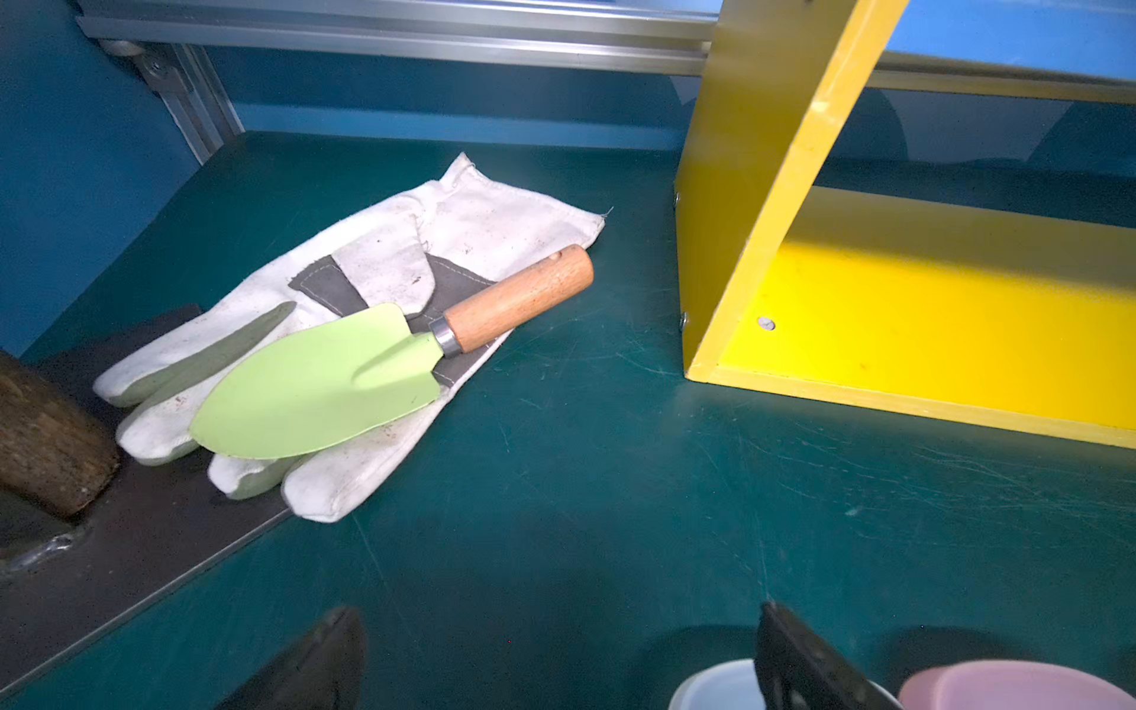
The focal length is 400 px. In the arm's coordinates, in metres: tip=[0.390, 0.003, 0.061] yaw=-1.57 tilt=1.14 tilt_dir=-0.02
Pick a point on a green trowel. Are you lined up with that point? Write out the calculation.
Green trowel: at (320, 381)
Where the gripper would land if lowered straight down: (552, 648)
Offset right in the image ≈ -0.109 m
Offset up in the image ≈ 0.097 m
Image right, in the arm's axes = (cos(yaw), sin(yaw)) = (cos(-1.57), sin(-1.57)) = (0.001, -1.000)
Image up, in the arm's axes = (-sin(yaw), cos(yaw)) = (1.000, 0.001)
Move = offset right · image right + offset up · image up = -0.109 · (0.001, -1.000) + 0.097 · (1.000, 0.001) = (0.097, 0.109) m
Goal = tip + move = (0.390, 0.003) + (0.097, 0.109) = (0.487, 0.112) m
Length of the move = √(0.097² + 0.109²) = 0.146 m
Lined up (within 0.02 m)? 0.146 ≥ 0.02, so no
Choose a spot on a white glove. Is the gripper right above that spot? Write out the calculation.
White glove: at (381, 258)
Where the gripper would land if lowered straight down: (552, 648)
Offset right in the image ≈ -0.102 m
Offset up in the image ≈ 0.179 m
Image right, in the arm's axes = (cos(yaw), sin(yaw)) = (cos(-1.57), sin(-1.57)) = (0.001, -1.000)
Image up, in the arm's axes = (-sin(yaw), cos(yaw)) = (1.000, 0.001)
Move = offset right · image right + offset up · image up = -0.102 · (0.001, -1.000) + 0.179 · (1.000, 0.001) = (0.179, 0.102) m
Goal = tip + move = (0.390, 0.003) + (0.179, 0.102) = (0.569, 0.105) m
Length of the move = √(0.179² + 0.102²) = 0.206 m
Lined up (within 0.02 m)? 0.206 ≥ 0.02, so no
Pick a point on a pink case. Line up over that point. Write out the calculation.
Pink case: at (1014, 682)
Where the gripper would land if lowered straight down: (552, 648)
Offset right in the image ≈ 0.154 m
Offset up in the image ≈ -0.010 m
Image right, in the arm's axes = (cos(yaw), sin(yaw)) = (cos(-1.57), sin(-1.57)) = (0.001, -1.000)
Image up, in the arm's axes = (-sin(yaw), cos(yaw)) = (1.000, 0.001)
Move = offset right · image right + offset up · image up = 0.154 · (0.001, -1.000) + (-0.010) · (1.000, 0.001) = (-0.010, -0.154) m
Goal = tip + move = (0.390, 0.003) + (-0.010, -0.154) = (0.380, -0.151) m
Length of the move = √((-0.010)² + (-0.154)²) = 0.154 m
Lined up before moving (within 0.02 m)? 0.154 ≥ 0.02, so no
